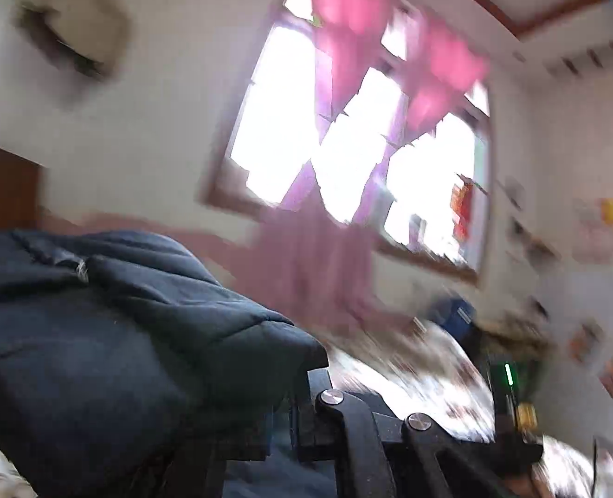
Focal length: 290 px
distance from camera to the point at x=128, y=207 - 4 ft.
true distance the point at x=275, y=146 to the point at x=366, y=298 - 3 ft.
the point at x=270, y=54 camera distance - 4 ft.
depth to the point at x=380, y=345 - 4 ft.
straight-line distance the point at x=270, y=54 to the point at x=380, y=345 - 5 ft.
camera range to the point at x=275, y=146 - 4 ft.
